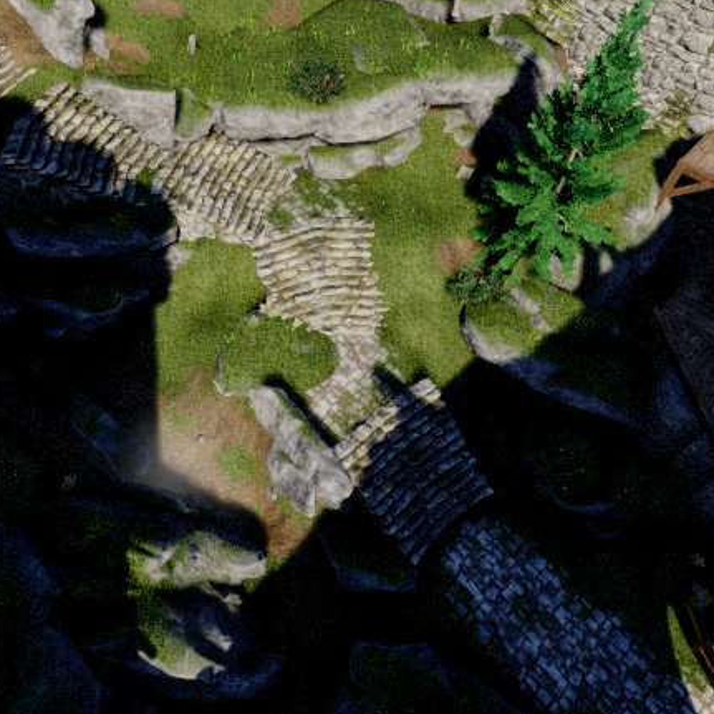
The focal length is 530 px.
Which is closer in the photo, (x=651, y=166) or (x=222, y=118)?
(x=222, y=118)

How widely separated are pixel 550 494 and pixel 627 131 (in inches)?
422

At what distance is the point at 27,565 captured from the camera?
11.7m

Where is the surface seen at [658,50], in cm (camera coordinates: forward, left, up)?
(1891, -1033, 1069)

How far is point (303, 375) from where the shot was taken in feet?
55.5

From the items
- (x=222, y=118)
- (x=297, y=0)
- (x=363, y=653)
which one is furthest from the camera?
(x=297, y=0)

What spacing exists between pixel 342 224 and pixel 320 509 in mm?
9345

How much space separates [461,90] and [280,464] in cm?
1378

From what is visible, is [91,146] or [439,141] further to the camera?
[439,141]

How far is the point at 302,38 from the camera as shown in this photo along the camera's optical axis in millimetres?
19443

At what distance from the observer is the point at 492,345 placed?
1768cm

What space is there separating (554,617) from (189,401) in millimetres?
12502

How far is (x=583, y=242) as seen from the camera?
1917 cm

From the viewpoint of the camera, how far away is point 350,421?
16404mm

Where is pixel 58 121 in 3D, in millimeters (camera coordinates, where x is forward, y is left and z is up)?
(15592, 9508, 7476)

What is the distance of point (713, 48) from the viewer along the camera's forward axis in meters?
18.3

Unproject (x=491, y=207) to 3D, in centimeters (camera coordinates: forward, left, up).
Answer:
(1842, -448, 515)

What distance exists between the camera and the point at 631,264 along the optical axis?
20.2 metres

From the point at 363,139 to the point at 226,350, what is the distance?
8699 mm

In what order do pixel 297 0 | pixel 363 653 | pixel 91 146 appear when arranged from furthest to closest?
pixel 297 0
pixel 91 146
pixel 363 653

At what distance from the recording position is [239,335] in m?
17.1

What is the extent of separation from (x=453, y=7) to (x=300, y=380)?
14.9 m

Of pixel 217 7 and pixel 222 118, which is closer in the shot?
pixel 222 118
